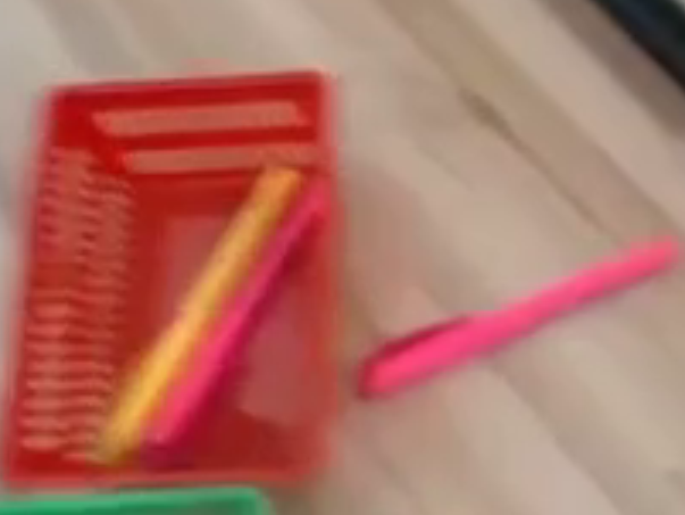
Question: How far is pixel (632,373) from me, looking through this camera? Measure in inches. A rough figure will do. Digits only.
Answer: 16

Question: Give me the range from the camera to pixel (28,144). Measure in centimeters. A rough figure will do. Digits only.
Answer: 52

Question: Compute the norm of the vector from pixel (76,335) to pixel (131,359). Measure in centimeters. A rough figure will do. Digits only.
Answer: 3

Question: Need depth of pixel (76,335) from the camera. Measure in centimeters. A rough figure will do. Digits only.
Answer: 44

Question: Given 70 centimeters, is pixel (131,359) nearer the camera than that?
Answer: yep

